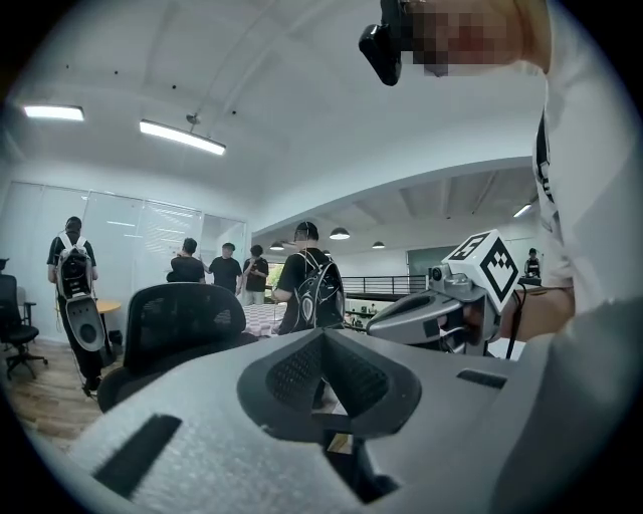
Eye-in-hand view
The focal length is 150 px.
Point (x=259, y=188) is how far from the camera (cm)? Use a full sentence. Point (x=259, y=188) sits 338.8 centimetres from the camera.
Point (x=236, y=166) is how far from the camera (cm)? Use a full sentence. Point (x=236, y=166) sits 300.2 centimetres from the camera.
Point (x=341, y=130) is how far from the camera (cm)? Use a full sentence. Point (x=341, y=130) sits 187.3 centimetres from the camera.
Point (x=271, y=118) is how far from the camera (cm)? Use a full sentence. Point (x=271, y=118) sits 204.2 centimetres from the camera.
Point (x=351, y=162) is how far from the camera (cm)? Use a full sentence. Point (x=351, y=162) sits 176.6 centimetres from the camera.
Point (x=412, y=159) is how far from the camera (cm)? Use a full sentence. Point (x=412, y=159) sits 128.3 centimetres from the camera.
